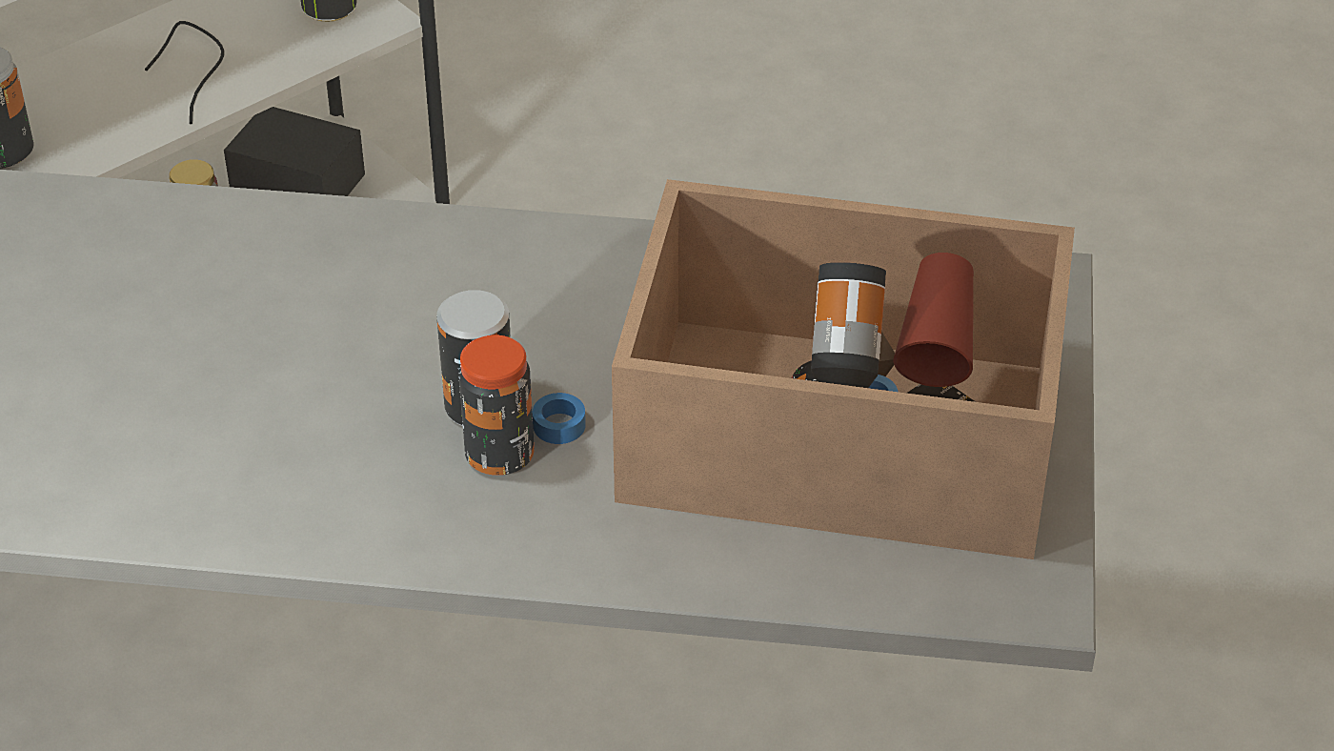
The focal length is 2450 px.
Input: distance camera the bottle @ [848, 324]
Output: 7.0 ft
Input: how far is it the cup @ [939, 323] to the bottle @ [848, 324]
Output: 0.3 ft
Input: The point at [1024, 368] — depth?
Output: 7.7 ft
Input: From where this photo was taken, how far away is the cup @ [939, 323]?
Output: 7.2 ft
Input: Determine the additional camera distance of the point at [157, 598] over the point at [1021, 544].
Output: 2.6 ft
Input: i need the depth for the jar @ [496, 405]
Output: 7.2 ft
